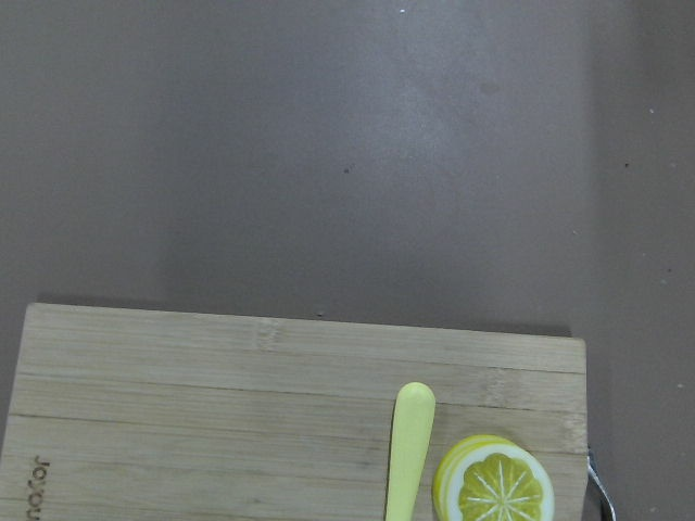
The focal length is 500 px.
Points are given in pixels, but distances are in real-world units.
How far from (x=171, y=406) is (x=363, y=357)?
11.4 cm

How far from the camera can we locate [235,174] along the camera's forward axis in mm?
328

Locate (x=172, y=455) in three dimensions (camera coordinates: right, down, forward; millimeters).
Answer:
(-100, 112, 285)

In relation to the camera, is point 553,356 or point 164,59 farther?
point 164,59

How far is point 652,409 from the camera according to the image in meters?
0.30

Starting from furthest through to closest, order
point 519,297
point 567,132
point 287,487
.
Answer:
point 567,132 → point 519,297 → point 287,487

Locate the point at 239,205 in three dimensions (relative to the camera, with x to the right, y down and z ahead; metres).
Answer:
(-0.071, -0.034, 0.324)

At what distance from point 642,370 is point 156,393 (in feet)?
0.96

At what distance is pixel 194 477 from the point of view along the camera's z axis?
28.3 cm

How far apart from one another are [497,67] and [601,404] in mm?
229

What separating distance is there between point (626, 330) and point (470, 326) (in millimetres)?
98

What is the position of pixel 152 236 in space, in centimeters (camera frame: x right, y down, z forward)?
(-12.5, -1.5, 31.9)

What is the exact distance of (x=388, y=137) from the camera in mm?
334

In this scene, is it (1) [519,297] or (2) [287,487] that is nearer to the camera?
(2) [287,487]

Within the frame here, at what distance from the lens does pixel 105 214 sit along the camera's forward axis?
0.32m

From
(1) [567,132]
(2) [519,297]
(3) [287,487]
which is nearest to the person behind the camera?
(3) [287,487]

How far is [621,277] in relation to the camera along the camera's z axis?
320 mm

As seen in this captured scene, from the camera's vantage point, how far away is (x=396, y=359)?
0.29m

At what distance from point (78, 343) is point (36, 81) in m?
0.18

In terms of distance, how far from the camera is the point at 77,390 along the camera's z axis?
11.45 inches

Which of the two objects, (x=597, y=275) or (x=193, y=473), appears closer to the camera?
(x=193, y=473)

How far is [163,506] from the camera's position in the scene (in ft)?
0.92

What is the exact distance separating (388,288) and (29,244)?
0.748 ft
